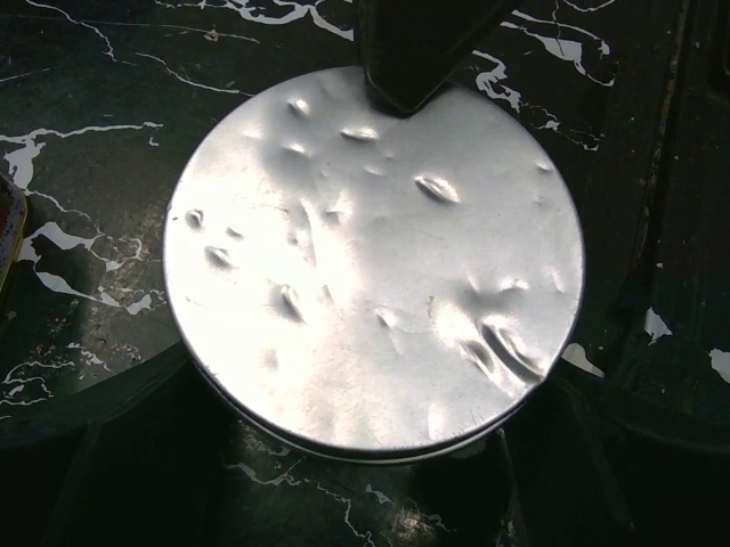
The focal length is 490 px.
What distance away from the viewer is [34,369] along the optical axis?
144 millimetres

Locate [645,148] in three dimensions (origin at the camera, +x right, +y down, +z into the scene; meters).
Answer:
(0.118, -0.053, 0.205)

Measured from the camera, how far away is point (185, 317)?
8.8cm

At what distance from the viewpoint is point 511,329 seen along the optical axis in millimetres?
88

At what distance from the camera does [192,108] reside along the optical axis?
0.611ft

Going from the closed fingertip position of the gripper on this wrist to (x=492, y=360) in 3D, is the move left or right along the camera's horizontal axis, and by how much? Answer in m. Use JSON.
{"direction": "right", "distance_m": 0.023}

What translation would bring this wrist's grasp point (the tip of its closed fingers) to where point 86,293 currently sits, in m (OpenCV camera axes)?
(-0.087, -0.013, 0.005)

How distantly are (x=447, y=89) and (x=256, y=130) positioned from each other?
4.2 cm

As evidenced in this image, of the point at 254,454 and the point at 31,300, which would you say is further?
the point at 31,300

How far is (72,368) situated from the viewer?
145mm

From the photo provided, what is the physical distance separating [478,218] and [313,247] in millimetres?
32

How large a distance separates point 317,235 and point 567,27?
19.8cm

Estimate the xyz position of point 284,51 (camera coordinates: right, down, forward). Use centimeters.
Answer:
(-3.3, -9.1, 20.2)

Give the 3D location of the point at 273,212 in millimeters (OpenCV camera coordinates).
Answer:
(-18, -12, 95)

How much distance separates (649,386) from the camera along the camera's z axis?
16.4cm

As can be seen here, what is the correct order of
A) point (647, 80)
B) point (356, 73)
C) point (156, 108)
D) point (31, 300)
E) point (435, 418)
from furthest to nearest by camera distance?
point (647, 80) → point (156, 108) → point (31, 300) → point (356, 73) → point (435, 418)

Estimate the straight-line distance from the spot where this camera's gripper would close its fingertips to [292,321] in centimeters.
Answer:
6.3

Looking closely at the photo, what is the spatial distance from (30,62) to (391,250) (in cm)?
18.0

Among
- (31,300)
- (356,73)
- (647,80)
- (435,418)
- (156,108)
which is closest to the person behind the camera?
(435,418)

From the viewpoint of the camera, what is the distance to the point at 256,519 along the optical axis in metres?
0.09

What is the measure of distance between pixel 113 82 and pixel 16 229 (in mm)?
69

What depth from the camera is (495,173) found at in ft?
0.33

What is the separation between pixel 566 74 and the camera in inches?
8.40

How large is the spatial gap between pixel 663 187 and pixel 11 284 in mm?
240

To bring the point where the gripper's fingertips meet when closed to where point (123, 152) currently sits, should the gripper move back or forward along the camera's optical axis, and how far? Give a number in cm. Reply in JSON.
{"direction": "forward", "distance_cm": 2.7}

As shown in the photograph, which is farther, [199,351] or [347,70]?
[347,70]

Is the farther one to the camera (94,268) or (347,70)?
(94,268)
